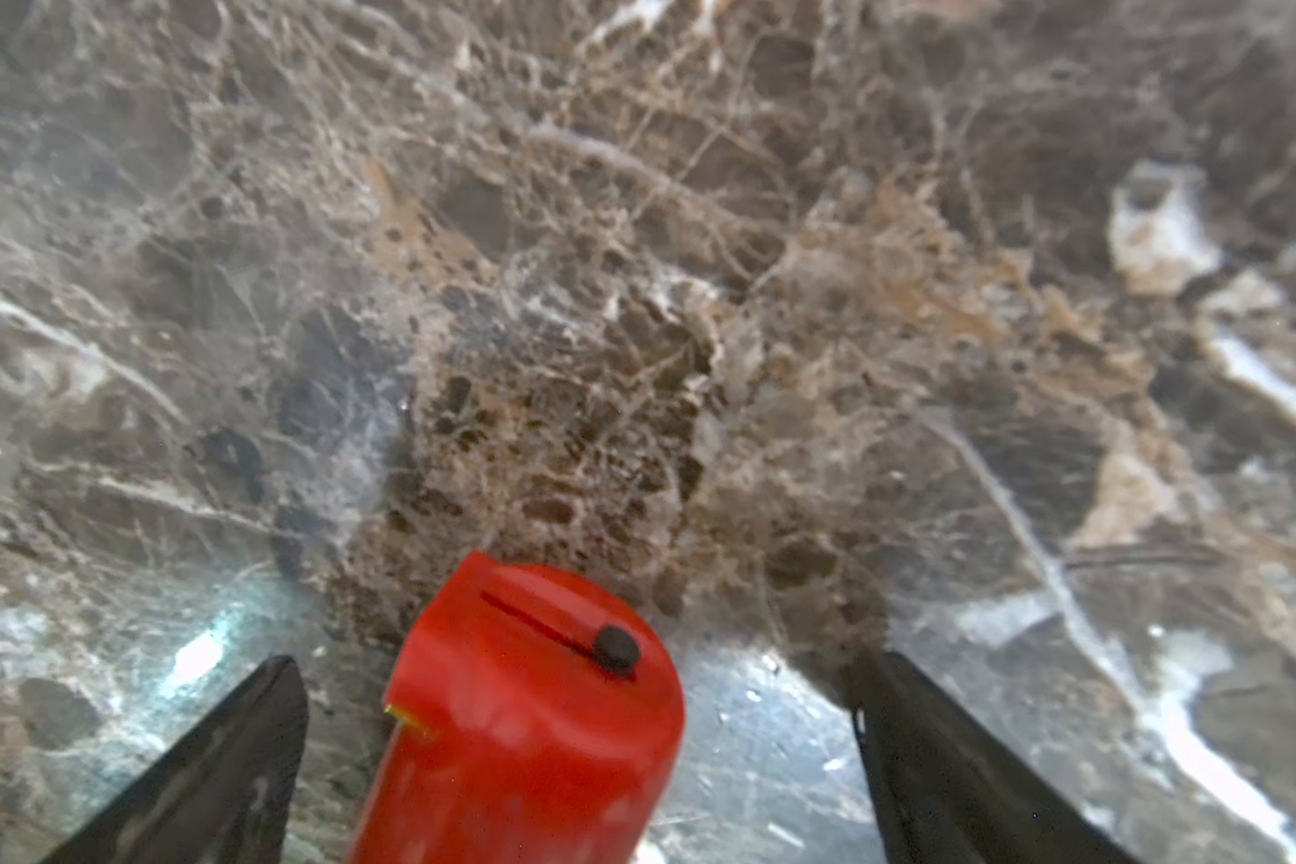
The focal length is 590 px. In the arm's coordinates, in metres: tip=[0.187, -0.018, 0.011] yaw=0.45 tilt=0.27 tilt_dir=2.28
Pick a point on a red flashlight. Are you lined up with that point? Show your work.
Red flashlight: at (527, 741)
Where the gripper would land: (577, 688)
Gap right in the picture ≈ -0.004 m
Gap up in the picture ≈ 0.015 m, after correcting for the viewing angle (in raw pixels, the point is below the landing spot)
Picture right, in the arm's axes = (cos(yaw), sin(yaw)) = (cos(0.45), sin(0.45)) = (0.900, 0.435)
Picture up, in the arm's axes = (-sin(yaw), cos(yaw)) = (-0.435, 0.900)
Move = gap right × picture right + gap up × picture up = -0.004 × (0.900, 0.435) + 0.015 × (-0.435, 0.900) = (-0.010, 0.012) m
Target = tip + move = (0.187, -0.018) + (-0.010, 0.012) = (0.177, -0.006) m
Length of the move = √((-0.010)² + 0.012²) = 0.016 m
Lined up (within 0.02 m)? 0.016 < 0.02, so yes
